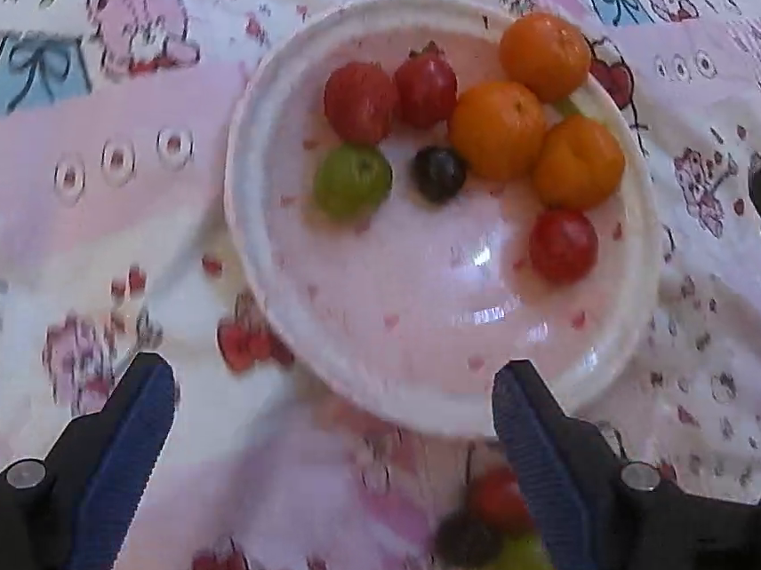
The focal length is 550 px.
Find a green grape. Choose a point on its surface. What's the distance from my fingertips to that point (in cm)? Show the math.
Where the fingertips would meet: pixel (330, 367), depth: about 13.1 cm
Green grape: pixel (351, 181), depth: about 20.6 cm
Forward = object depth - fingertip depth = 20.6 - 13.1 = 7.5 cm
Right of the fingertips: about 0.8 cm
Down from the fingertips: about -5.1 cm
Distance = sqrt(forward^2 + right^2 + down^2) = sqrt(7.5^2 + 0.8^2 + (-5.1)^2) = 9.1 cm
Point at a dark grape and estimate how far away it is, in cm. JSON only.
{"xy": [467, 539], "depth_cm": 17.7}
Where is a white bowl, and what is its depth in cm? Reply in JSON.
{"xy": [240, 188], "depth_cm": 19.7}
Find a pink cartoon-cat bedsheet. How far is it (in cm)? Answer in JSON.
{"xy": [44, 28], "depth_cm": 20.4}
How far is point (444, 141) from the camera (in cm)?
24.0
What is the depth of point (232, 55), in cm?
22.1
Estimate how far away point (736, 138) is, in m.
0.272
